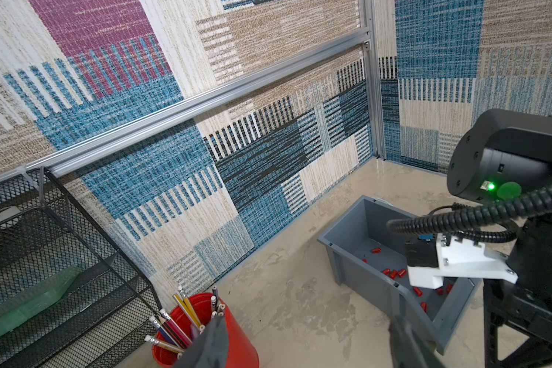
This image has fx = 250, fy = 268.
Input: Compute the lateral displacement of the red cup from the center of the fingertips.
(A) 10.6 centimetres right
(B) 10.6 centimetres left
Output: (B) 10.6 centimetres left
Input: In the wrist cam, what up/down offset separates the end effector's pointing axis from the red cup?
(A) 30.6 centimetres down
(B) 30.6 centimetres up
Output: (A) 30.6 centimetres down
Input: Determine the axial distance between the fingertips and the red cup.
(A) 34.5 centimetres
(B) 16.9 centimetres
Output: (B) 16.9 centimetres
